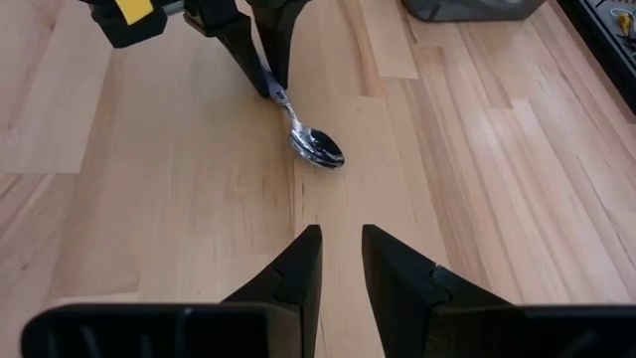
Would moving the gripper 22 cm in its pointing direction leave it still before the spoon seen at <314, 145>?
no

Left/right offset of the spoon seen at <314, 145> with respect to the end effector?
left 0.5 in

